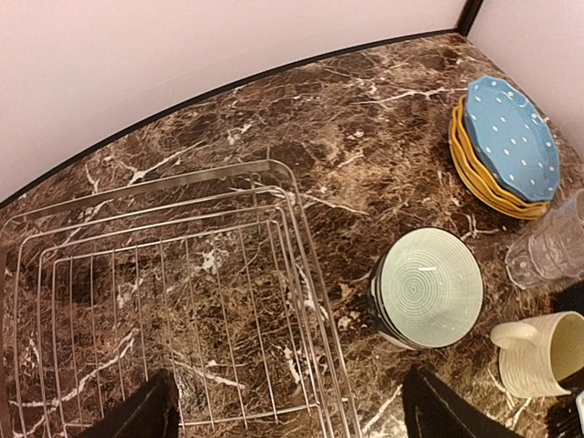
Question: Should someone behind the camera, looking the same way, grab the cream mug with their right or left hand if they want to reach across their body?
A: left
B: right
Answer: A: left

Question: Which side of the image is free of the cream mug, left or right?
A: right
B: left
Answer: B: left

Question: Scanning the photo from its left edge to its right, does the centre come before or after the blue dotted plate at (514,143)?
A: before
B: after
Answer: A: before

